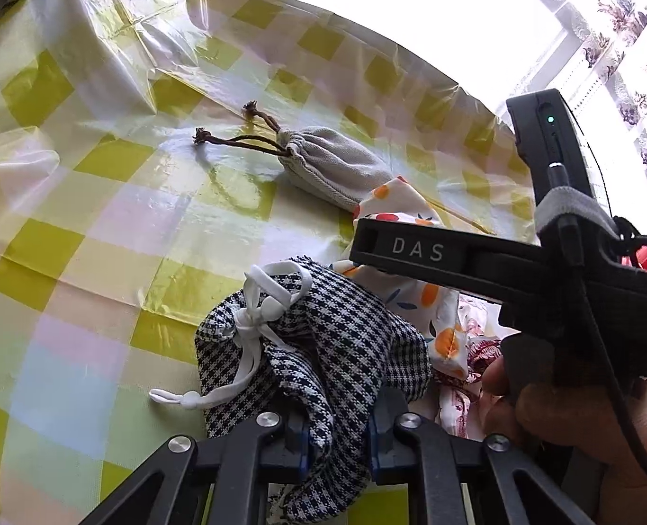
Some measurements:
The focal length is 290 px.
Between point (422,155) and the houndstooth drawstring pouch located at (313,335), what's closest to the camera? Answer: The closer one is the houndstooth drawstring pouch located at (313,335).
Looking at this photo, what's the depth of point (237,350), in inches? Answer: About 4 inches from the camera.
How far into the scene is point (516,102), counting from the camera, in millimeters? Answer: It's roughly 95 millimeters from the lens.
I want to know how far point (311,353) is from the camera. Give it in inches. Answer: 4 inches from the camera.
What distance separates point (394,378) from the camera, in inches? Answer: Approximately 4 inches.
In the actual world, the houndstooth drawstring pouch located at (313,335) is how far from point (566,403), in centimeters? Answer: My estimate is 9 centimeters.
